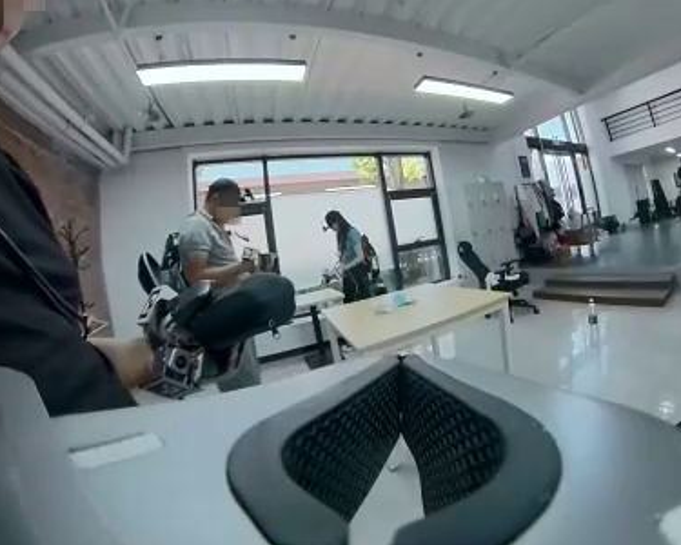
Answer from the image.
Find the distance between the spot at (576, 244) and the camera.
12.6 feet
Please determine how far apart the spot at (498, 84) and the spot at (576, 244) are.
11.1 feet
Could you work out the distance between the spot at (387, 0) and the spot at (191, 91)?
6.5 feet
